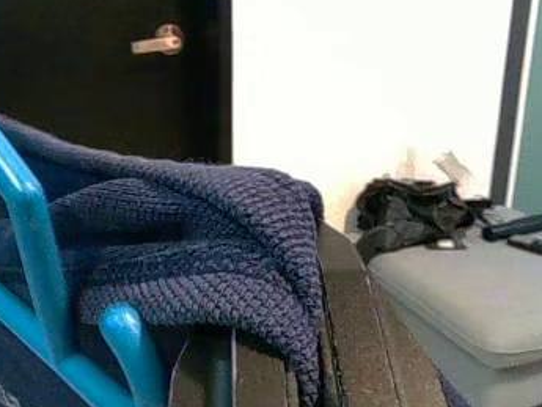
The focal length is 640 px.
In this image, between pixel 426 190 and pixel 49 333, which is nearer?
pixel 49 333

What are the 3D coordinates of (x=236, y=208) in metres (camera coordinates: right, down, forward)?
(-0.005, 0.000, 0.083)

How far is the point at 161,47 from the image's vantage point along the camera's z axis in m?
1.310

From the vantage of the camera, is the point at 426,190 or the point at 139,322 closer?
the point at 139,322

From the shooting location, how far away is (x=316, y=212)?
0.092 meters

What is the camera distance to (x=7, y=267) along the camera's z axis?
110 mm

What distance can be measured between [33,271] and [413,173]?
4.725ft

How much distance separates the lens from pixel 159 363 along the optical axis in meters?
0.083

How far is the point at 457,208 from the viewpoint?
1424mm

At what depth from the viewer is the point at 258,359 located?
7.5 cm

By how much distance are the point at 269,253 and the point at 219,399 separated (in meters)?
0.019

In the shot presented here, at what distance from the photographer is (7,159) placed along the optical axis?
0.265ft

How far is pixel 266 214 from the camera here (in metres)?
0.082

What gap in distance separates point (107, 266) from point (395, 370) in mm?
43

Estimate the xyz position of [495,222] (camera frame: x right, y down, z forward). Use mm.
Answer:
(508, 38, 1470)

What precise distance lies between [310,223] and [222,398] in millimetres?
25

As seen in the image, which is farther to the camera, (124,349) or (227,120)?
(227,120)
